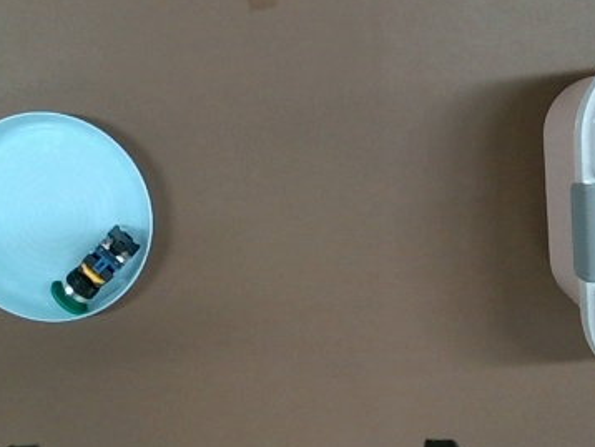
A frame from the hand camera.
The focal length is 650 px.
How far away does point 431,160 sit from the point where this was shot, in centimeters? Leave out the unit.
56.4
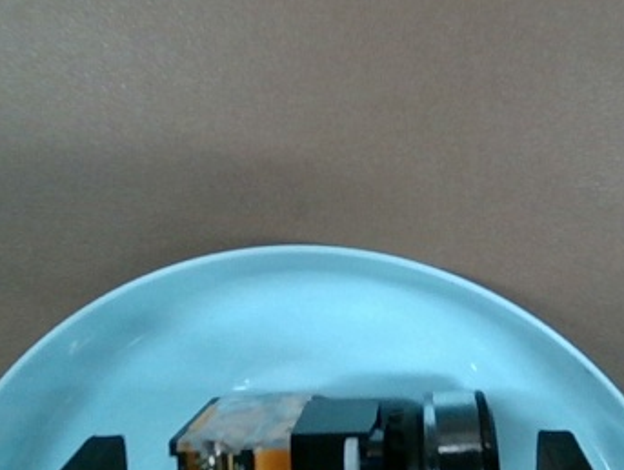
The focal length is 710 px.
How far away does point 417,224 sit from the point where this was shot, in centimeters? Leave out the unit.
17.6
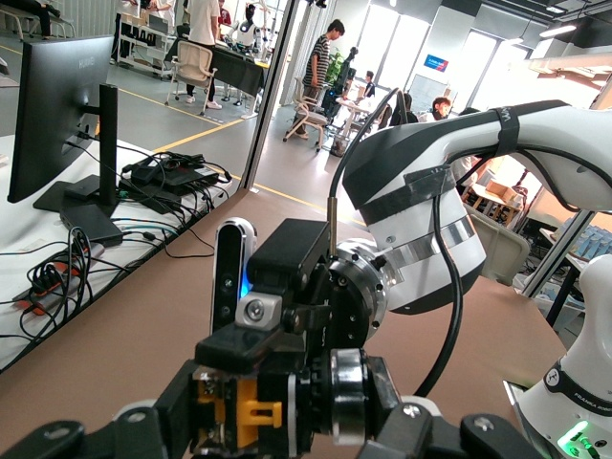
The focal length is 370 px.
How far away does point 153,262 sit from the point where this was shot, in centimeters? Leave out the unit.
94.2
